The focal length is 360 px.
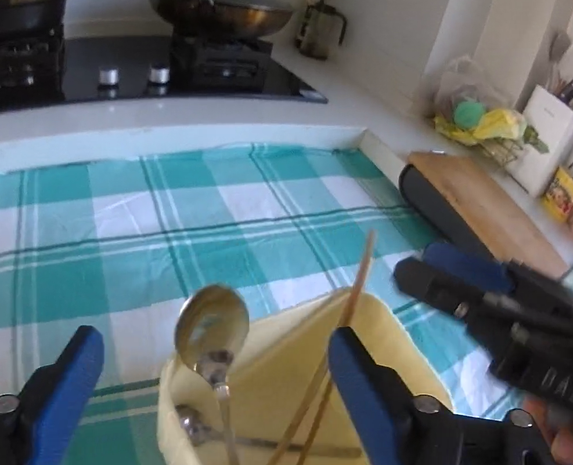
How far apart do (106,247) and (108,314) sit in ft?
0.28

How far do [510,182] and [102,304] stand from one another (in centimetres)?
88.2

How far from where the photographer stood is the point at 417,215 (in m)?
0.60

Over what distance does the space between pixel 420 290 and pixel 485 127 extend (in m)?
0.71

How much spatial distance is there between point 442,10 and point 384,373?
858 millimetres

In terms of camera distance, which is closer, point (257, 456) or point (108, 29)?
point (257, 456)

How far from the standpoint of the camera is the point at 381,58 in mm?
849

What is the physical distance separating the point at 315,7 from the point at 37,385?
1.11m

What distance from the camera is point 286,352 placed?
266mm

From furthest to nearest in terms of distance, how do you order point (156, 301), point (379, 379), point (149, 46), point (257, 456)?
point (149, 46) > point (156, 301) > point (257, 456) > point (379, 379)

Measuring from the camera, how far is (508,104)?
68.7 centimetres

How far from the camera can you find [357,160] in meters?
0.66

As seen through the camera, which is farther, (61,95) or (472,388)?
(61,95)

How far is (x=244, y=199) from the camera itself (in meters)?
0.48

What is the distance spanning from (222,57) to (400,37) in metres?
0.46

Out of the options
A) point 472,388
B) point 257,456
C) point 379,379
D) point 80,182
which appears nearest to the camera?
point 379,379

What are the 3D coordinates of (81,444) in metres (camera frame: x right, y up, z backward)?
(-0.149, -0.167, -0.208)

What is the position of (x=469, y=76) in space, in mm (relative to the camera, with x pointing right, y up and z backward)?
(470, 374, -742)

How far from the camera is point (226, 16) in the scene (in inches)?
21.99

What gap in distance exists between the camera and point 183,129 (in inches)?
19.04

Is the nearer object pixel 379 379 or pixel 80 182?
pixel 379 379

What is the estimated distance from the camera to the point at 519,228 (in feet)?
1.74

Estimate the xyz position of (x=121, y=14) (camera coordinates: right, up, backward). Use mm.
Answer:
(-411, 598, -760)
